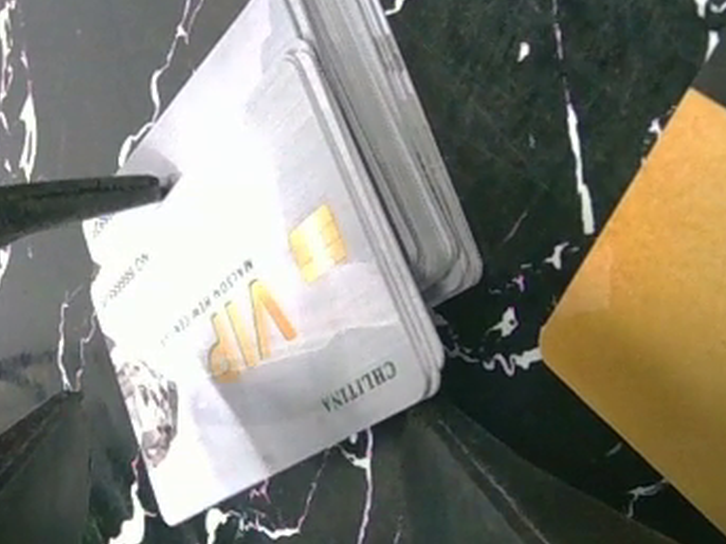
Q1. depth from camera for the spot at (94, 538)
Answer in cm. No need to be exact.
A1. about 26 cm

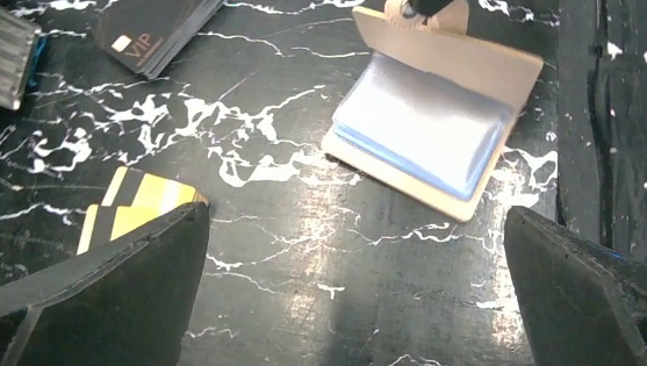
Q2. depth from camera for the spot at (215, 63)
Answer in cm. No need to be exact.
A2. about 36 cm

